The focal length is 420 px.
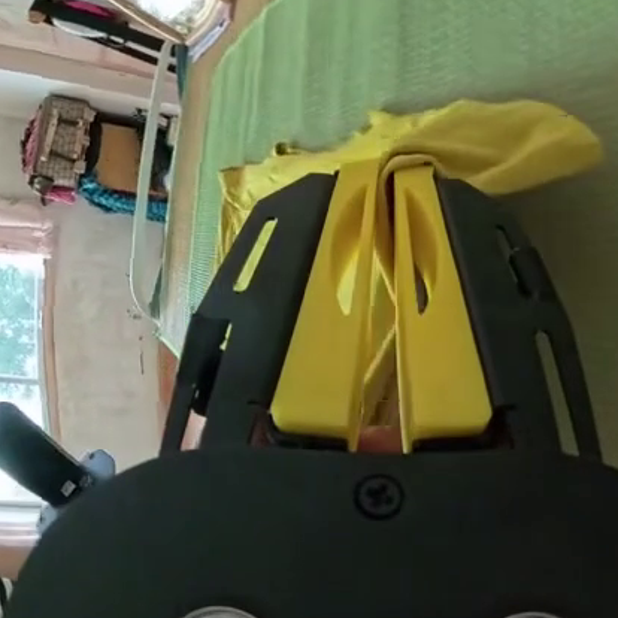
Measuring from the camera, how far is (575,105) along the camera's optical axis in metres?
0.198

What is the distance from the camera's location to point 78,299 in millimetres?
2922

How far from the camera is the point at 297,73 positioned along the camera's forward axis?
50.5 cm

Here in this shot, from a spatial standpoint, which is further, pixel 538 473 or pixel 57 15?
pixel 57 15

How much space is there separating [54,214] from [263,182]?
2.740 meters

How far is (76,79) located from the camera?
68.98 inches

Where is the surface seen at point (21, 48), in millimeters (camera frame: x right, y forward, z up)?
(-1455, 1528, 1082)

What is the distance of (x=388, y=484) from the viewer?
0.185ft

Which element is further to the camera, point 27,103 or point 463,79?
point 27,103

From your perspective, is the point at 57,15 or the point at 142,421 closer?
the point at 57,15

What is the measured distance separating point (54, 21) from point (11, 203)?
6.208 feet

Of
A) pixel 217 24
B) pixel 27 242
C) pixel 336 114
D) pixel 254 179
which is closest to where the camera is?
pixel 336 114

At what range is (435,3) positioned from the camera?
0.284 meters

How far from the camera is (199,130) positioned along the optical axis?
36.53 inches

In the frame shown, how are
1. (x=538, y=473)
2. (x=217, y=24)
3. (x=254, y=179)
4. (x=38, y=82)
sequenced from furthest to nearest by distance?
(x=38, y=82) → (x=217, y=24) → (x=254, y=179) → (x=538, y=473)

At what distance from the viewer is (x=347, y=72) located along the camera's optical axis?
0.407 meters

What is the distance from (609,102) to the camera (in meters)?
0.179

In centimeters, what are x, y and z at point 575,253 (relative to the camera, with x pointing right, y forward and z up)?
(15.5, 21.5, 2.5)

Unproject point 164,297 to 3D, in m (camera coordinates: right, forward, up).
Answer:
(-0.397, 1.162, 0.016)

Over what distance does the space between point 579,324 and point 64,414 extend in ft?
11.867

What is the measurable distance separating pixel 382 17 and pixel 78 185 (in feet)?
7.822

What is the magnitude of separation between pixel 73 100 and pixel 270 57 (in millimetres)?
1982

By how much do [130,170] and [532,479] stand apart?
2.666m
